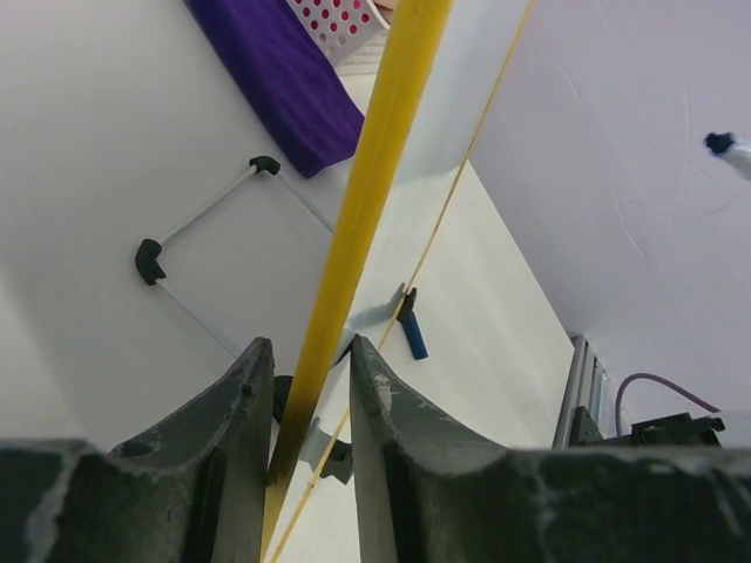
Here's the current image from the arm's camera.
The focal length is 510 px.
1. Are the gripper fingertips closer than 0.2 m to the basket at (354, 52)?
No
